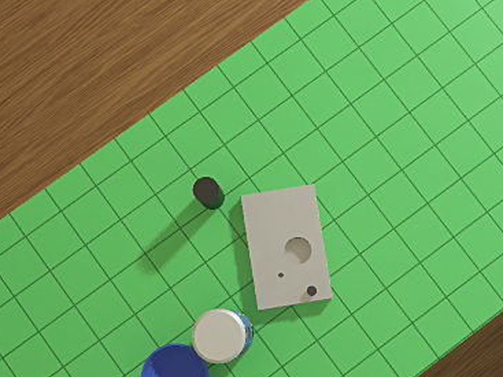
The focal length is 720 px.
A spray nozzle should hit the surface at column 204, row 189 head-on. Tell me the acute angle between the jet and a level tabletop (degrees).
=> 90
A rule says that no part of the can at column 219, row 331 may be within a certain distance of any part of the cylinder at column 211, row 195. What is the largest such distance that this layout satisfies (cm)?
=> 14.2
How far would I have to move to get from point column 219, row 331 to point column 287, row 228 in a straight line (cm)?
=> 19.1
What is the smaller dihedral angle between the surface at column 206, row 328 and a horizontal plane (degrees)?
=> 1
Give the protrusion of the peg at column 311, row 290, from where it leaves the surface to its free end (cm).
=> 0.7
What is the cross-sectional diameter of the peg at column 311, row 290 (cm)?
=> 1.4
